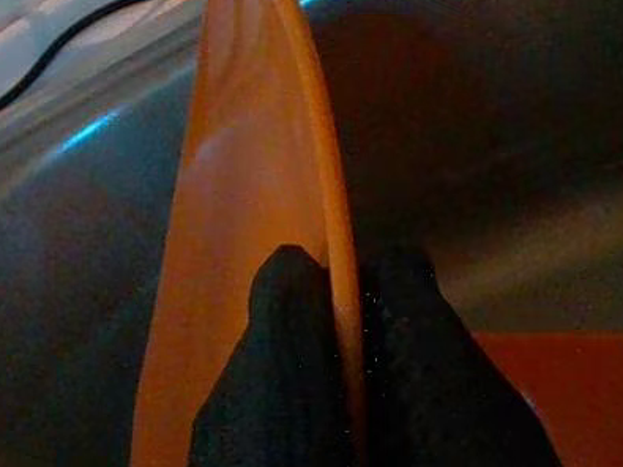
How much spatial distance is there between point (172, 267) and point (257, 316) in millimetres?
151

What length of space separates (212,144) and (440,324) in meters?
0.139

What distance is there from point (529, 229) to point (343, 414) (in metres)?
0.271

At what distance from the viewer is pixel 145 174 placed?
0.990 ft

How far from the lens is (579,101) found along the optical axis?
27.5 cm

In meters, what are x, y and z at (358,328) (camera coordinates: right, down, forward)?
(0.006, 0.012, 0.076)

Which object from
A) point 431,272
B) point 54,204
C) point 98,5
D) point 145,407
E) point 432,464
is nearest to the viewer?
point 432,464

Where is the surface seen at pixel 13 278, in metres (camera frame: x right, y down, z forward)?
(-0.140, 0.021, 0.293)

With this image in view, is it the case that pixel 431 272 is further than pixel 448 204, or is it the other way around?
pixel 448 204

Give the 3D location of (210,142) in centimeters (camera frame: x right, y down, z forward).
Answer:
(-3.2, -2.9, 19.9)

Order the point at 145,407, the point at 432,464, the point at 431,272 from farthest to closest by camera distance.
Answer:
the point at 145,407 > the point at 431,272 > the point at 432,464

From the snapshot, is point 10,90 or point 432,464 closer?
point 432,464

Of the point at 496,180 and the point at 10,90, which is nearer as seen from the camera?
the point at 496,180

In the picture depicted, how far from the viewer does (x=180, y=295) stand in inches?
8.35

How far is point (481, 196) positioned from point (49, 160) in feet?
0.691

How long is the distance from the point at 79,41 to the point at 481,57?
22.9 centimetres

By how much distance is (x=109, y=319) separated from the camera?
0.317 meters

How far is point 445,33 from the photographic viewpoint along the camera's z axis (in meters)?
0.259

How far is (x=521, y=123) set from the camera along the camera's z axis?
0.285m

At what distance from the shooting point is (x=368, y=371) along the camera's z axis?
0.074 meters

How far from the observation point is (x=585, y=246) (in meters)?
0.302

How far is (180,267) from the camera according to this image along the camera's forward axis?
8.45 inches

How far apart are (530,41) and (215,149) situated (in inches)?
5.73
